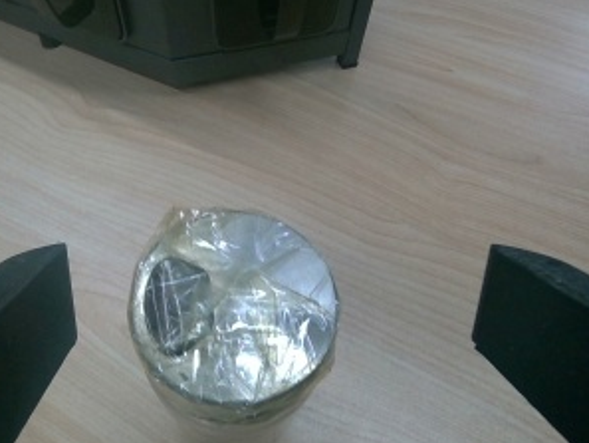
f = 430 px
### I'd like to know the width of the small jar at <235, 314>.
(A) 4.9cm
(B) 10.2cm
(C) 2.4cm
A

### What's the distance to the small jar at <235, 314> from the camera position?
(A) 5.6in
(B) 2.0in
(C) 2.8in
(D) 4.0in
D

